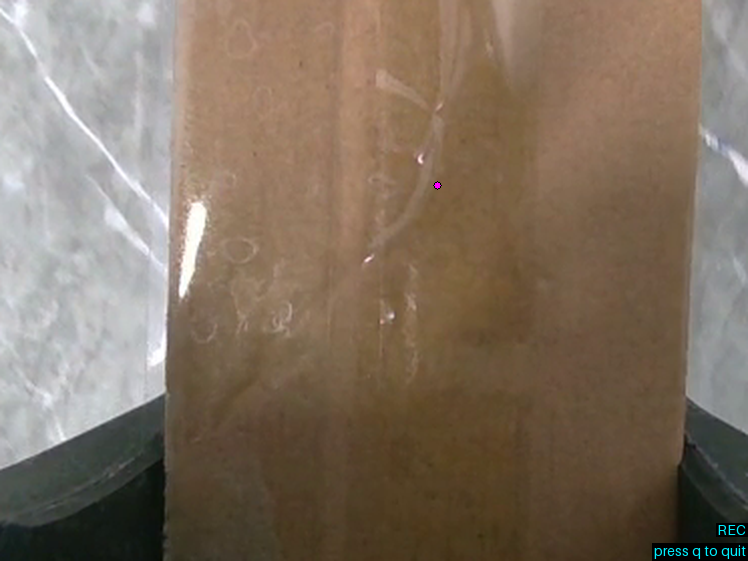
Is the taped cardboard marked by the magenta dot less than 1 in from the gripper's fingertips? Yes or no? No
